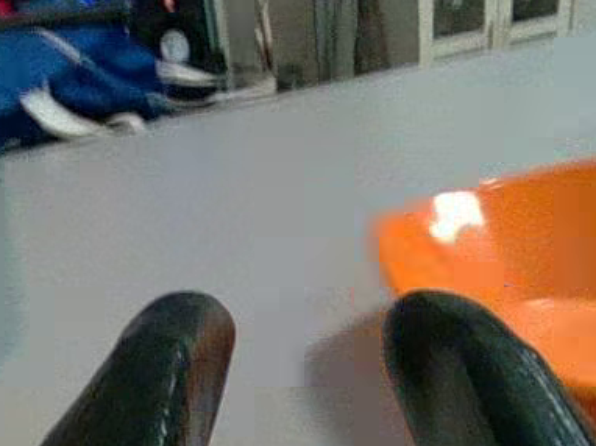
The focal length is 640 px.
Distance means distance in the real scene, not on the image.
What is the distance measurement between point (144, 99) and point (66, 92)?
10.6 cm

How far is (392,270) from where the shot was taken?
10.40 inches

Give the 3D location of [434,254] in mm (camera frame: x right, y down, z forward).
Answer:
(63, 15, 303)

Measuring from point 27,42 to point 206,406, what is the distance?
0.820 meters

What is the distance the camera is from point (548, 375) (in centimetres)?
7.4

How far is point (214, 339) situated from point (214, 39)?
3.808 ft

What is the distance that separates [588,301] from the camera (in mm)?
311

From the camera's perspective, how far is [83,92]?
2.788ft

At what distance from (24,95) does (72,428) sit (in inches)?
31.27

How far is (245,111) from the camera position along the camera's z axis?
785mm

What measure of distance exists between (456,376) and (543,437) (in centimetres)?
1.6

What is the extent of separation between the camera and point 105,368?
7.5 centimetres

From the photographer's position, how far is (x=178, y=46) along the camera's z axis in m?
1.054

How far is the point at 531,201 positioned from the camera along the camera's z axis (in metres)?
0.338

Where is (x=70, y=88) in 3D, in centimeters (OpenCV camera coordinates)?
(-29.9, -17.7, 83.6)

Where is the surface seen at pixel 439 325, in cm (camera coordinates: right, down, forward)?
(1.9, 1.4, 8.8)

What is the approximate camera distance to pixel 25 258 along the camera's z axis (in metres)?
0.421
